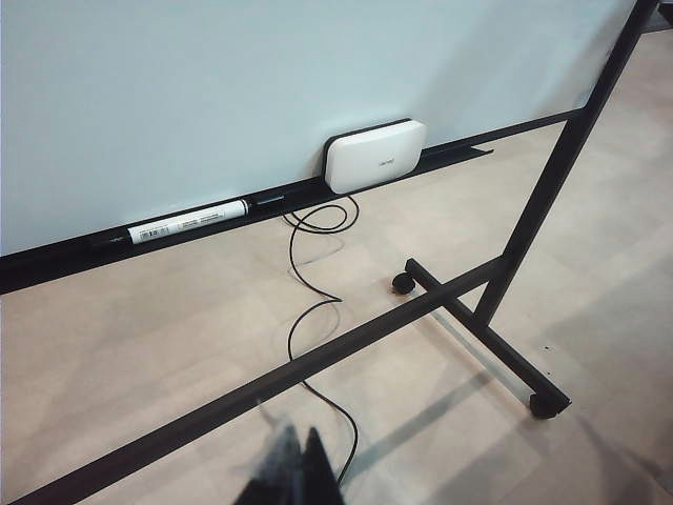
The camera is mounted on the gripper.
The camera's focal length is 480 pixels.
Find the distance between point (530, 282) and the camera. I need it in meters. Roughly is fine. The camera is 1.47 meters from point (530, 282).
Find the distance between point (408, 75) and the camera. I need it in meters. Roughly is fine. The camera is 0.50 meters from point (408, 75).
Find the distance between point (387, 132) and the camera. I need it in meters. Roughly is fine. The camera is 0.51 meters from point (387, 132).
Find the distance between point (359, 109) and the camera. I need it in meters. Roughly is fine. The camera is 0.49 meters from point (359, 109).
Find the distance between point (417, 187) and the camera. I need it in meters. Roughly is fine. The camera is 1.79 meters from point (417, 187).
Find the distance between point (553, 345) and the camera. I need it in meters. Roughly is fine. The camera is 1.29 meters from point (553, 345).
